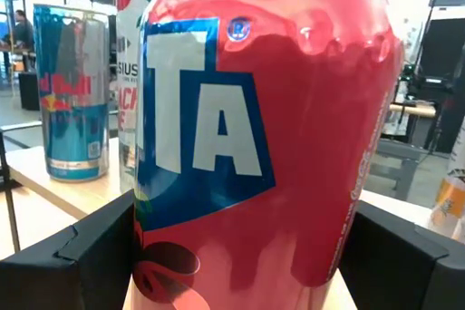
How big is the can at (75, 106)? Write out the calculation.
Physical span ~ 13.1 cm
Edge pixels: (70, 8), (80, 180)
Apparent span = sqrt((80 - 70)**2 + (180 - 8)**2) = 172 px
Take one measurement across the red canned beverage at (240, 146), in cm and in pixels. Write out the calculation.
Physical span ~ 5.6 cm
Edge pixels: (137, 144), (374, 149)
Apparent span = sqrt((374 - 137)**2 + (149 - 144)**2) = 237 px
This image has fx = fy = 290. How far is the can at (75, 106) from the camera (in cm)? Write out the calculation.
Depth = focal length * physical span / apparent span = 290 * 13.1 / 172 = 22.1 cm
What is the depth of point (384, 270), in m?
0.072
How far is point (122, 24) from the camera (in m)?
0.176
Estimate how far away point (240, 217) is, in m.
0.063
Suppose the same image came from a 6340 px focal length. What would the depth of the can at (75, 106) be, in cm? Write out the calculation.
Depth = focal length * physical span / apparent span = 6340 * 13.1 / 172 = 482.9 cm
